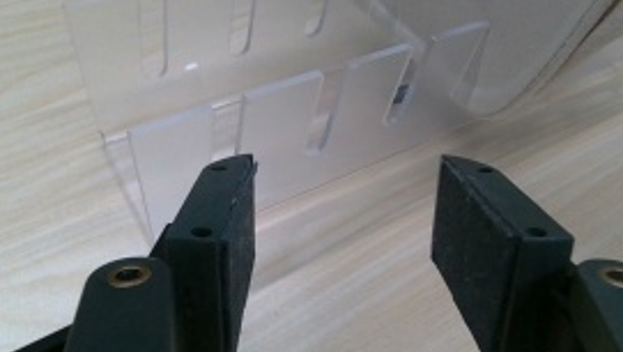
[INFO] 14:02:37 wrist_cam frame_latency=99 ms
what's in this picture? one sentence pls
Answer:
A robot gripper's two black fingers are open over a light wood-grain surface, with a clear slotted plastic piece in front of them.
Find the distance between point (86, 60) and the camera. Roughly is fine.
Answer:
19 centimeters
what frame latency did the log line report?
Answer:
The log line reported a frame latency of 99 ms.
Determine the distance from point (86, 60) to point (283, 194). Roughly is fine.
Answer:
9 centimeters
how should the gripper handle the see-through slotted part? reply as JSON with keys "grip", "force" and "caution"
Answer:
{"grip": "pinch a thin upright wall between the two fingers", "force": "light to moderate", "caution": "avoid bending the walls or scratching the plastic, and note that its clear edges can be hard to see"}
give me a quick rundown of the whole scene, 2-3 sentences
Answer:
The view looks down past two dark gripper fingers, which are apart with nothing held between them. Beyond them, a transparent piece with upright walls and open-topped slots stands on a pale surface with a wood-grain pattern. Part of it runs out of view at the top of the image.
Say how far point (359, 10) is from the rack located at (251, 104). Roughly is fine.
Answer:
12 centimeters
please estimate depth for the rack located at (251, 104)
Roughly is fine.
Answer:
15 centimeters
